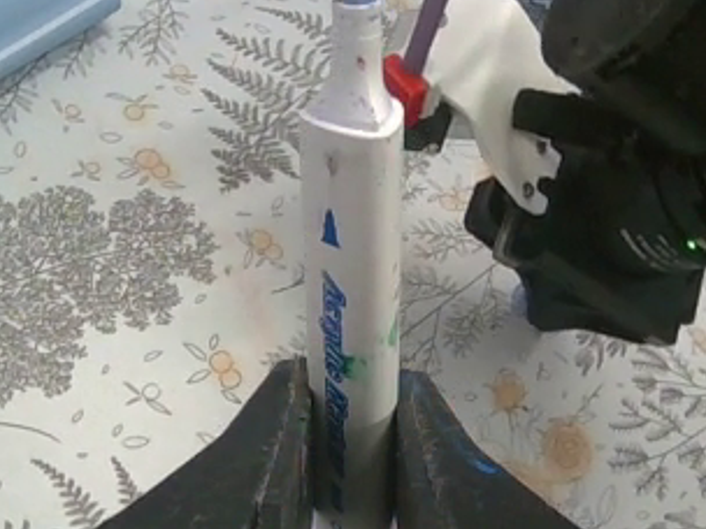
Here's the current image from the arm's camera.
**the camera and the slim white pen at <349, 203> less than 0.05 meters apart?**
no

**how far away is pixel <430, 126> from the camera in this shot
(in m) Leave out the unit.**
0.310

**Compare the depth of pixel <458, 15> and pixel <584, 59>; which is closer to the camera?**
pixel <584, 59>

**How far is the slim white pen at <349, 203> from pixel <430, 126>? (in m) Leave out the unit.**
0.208

